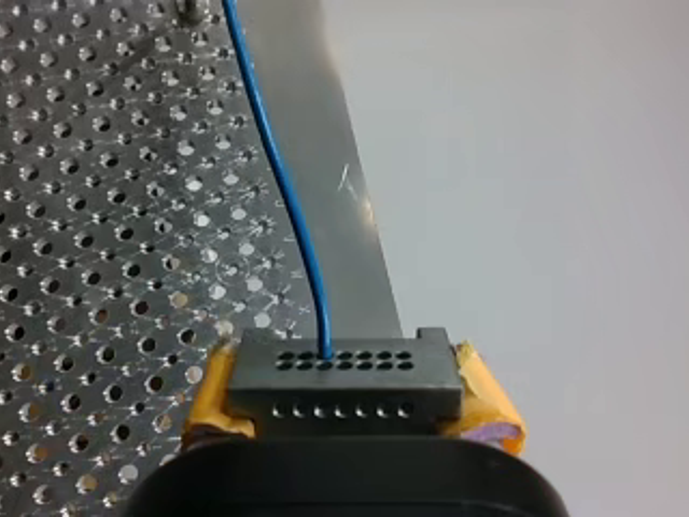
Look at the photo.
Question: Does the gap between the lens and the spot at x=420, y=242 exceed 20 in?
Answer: no

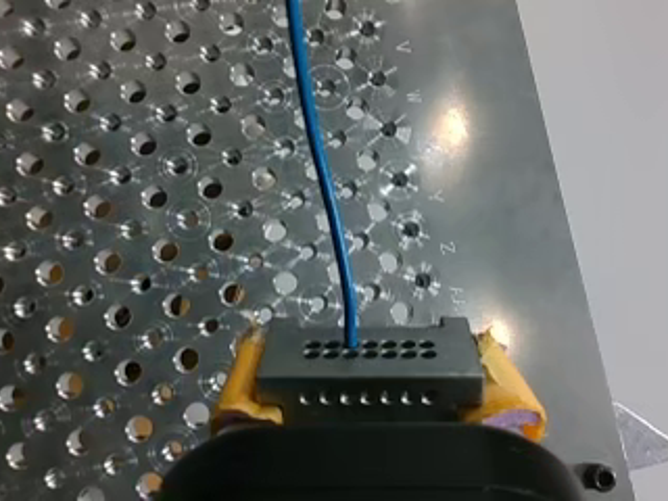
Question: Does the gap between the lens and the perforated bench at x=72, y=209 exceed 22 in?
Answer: no

